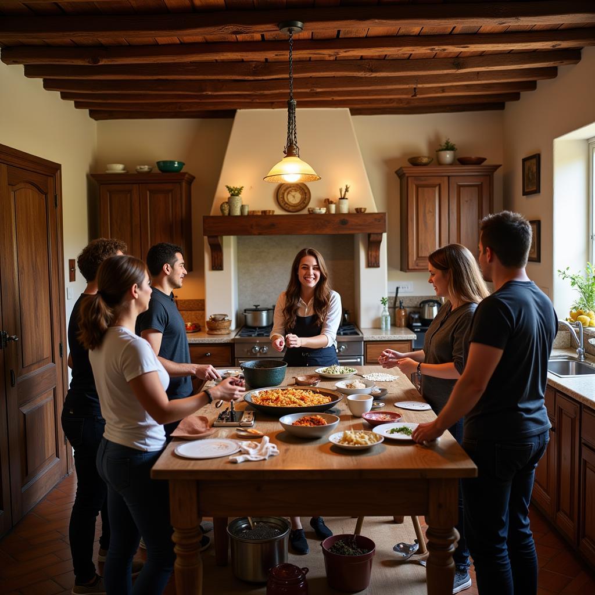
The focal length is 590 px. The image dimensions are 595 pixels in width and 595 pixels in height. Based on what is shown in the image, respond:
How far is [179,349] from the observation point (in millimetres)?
3061

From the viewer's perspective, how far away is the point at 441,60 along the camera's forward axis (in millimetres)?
4379

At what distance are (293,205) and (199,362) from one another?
5.54 feet

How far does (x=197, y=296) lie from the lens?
598 cm

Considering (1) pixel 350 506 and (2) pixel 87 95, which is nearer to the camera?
(1) pixel 350 506

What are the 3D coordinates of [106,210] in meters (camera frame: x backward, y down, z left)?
(-5.47, -0.80, 1.77)

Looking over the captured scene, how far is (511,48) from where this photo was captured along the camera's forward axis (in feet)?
12.8

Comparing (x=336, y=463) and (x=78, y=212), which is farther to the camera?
(x=78, y=212)

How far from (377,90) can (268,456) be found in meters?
3.90

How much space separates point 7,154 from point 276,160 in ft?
7.97

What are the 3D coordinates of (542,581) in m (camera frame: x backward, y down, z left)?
(-2.99, 1.44, -1.24)

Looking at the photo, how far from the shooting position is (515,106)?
541 centimetres

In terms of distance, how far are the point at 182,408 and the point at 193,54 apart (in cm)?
272

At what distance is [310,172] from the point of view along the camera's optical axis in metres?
3.53

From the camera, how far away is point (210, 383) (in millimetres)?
2984

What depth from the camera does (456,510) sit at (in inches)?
79.4

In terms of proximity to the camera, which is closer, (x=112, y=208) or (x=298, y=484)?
(x=298, y=484)

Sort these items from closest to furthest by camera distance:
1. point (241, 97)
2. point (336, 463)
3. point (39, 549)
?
point (336, 463), point (39, 549), point (241, 97)

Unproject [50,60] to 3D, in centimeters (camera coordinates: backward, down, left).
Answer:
(-390, -157, 163)

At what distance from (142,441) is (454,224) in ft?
13.6

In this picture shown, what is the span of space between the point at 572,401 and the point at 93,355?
99.7 inches

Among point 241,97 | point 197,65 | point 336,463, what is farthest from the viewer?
point 241,97

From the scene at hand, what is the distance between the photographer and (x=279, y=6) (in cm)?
338
